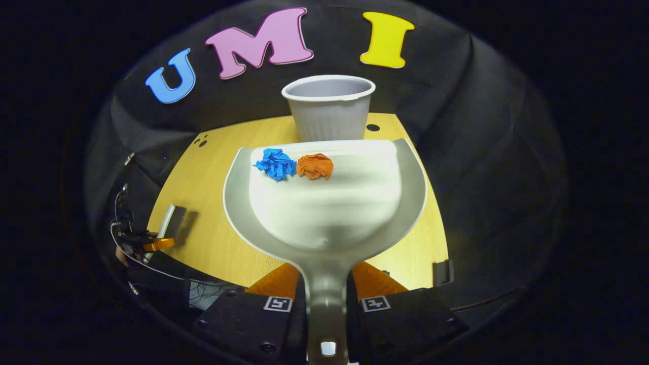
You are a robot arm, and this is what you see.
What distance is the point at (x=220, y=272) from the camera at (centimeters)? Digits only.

22.8

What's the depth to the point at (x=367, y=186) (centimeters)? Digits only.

16.8

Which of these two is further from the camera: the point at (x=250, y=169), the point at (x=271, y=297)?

point at (x=250, y=169)

